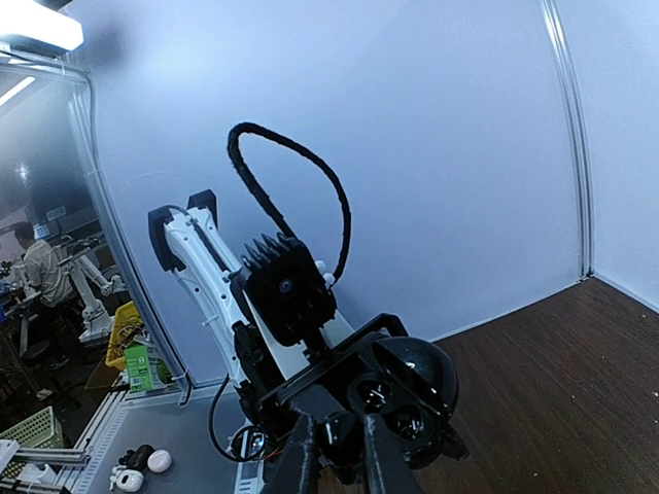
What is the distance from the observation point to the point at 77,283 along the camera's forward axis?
107.6 centimetres

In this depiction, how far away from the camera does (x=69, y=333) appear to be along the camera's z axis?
275.6 centimetres

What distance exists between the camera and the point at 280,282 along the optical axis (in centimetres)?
16.3

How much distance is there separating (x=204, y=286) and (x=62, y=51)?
48.6cm

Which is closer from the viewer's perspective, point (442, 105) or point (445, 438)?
point (445, 438)

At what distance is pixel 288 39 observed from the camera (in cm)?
55.7

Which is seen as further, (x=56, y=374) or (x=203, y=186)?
(x=56, y=374)

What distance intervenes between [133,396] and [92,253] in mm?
625

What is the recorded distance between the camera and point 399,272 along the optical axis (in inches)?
27.70

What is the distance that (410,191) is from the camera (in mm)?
660

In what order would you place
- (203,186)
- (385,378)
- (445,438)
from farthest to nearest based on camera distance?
(203,186), (385,378), (445,438)

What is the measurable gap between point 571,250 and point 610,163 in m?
0.251

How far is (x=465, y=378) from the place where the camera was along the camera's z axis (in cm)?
54.7

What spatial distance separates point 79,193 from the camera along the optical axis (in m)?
0.634

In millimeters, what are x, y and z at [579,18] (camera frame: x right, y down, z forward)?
(514, -476, 498)

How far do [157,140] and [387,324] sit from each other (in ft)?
1.893

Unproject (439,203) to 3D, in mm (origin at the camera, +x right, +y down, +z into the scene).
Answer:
(208, -83, 672)

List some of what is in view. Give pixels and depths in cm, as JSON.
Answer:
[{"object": "small glossy black earbud", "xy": [346, 445], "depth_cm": 13.4}, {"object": "case", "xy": [412, 396], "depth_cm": 12.7}]
